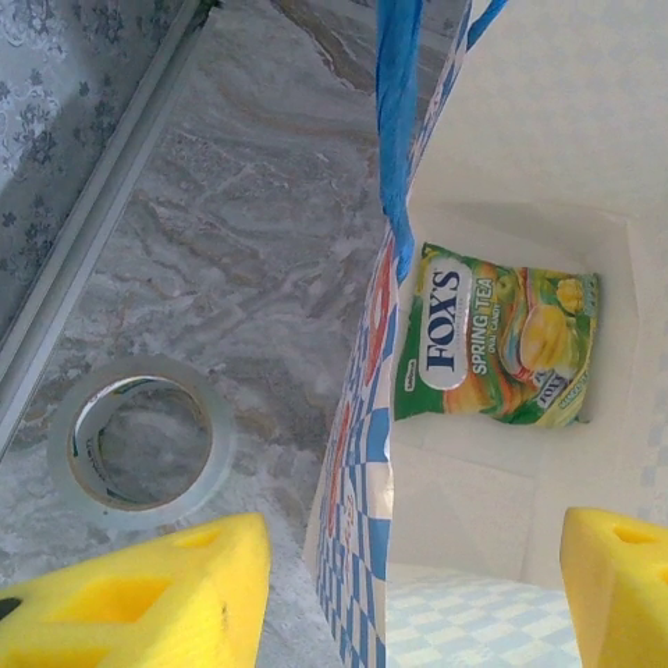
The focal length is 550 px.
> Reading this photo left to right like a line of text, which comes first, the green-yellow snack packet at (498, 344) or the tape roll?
The tape roll.
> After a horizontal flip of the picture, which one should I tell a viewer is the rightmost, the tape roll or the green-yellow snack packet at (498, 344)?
The tape roll.
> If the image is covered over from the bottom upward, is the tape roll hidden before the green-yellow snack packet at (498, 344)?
Yes.
